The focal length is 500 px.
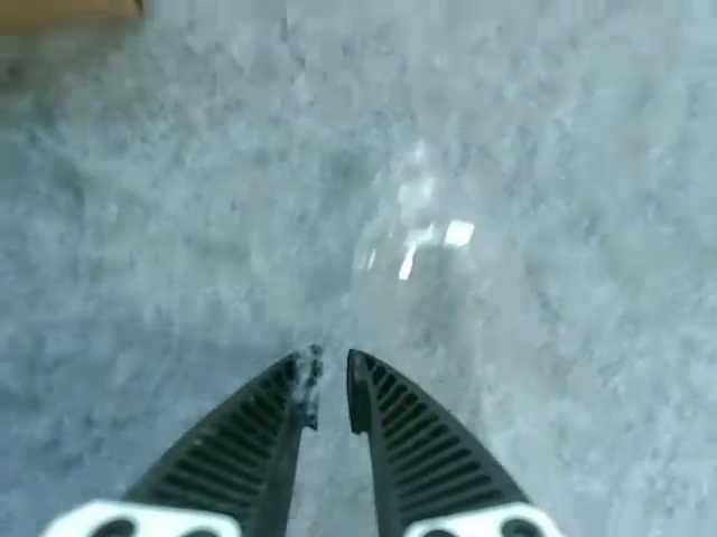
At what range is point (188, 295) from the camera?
14.1 centimetres

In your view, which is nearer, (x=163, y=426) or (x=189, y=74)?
(x=163, y=426)

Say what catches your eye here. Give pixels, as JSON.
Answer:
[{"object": "clear bottle", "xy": [420, 247]}, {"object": "box", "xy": [67, 10]}]

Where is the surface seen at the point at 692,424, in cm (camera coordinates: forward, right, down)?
(15.6, 9.9, 4.8)

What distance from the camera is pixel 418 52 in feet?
0.55

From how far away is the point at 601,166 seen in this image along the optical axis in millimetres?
170

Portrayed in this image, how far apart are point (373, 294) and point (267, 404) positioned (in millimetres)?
55

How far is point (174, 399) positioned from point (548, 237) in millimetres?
121

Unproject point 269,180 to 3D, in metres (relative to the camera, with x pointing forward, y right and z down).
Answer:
(0.151, -0.031, -0.027)

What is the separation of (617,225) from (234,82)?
0.429 feet

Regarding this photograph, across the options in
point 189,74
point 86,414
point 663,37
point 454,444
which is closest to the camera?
point 454,444

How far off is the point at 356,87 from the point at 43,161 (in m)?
0.09

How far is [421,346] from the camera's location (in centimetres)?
14.8

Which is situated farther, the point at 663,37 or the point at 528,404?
the point at 663,37

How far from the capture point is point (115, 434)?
131mm

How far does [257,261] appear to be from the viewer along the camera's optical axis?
0.15 metres

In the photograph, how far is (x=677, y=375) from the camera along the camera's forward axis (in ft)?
0.52

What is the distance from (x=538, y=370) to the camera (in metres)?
0.15
